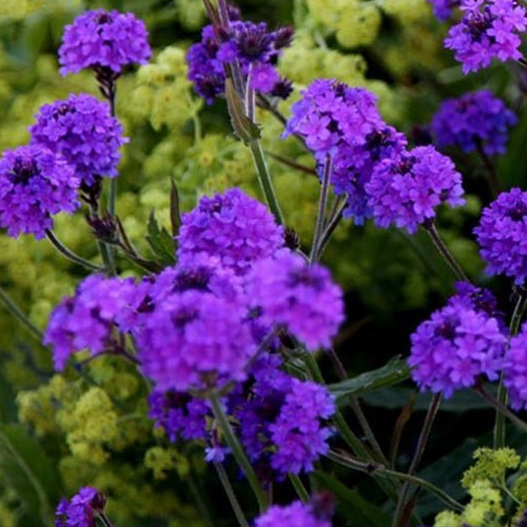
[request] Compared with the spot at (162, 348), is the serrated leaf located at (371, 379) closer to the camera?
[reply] No
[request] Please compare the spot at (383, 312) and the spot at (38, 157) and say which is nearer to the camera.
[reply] The spot at (38, 157)
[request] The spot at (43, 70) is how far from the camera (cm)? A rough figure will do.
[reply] 89 cm
